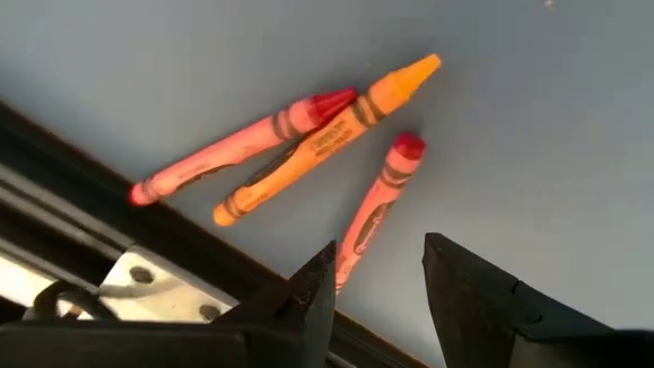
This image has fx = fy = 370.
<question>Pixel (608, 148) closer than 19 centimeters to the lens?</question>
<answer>yes</answer>
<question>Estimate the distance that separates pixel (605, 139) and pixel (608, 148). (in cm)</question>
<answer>roughly 0.3 centimeters</answer>
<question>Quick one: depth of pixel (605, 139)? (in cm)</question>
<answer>roughly 8.6 centimeters</answer>
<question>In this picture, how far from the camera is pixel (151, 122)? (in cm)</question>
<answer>roughly 11.0 centimeters</answer>
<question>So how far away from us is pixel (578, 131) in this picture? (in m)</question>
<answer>roughly 0.086 meters</answer>
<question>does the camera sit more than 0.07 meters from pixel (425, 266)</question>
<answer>yes</answer>
